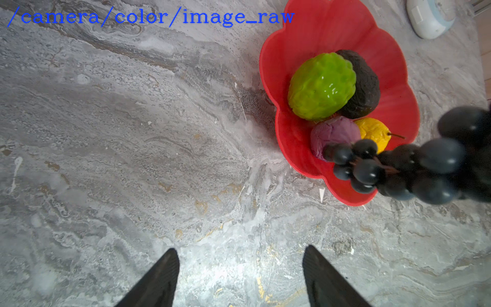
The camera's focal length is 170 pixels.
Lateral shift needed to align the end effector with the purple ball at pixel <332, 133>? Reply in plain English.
Something like 109 mm to the right.
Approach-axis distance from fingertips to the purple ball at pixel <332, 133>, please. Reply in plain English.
That'd be 128 mm.
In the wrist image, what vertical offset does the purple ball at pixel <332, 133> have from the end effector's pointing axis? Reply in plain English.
Jog 22 mm up.
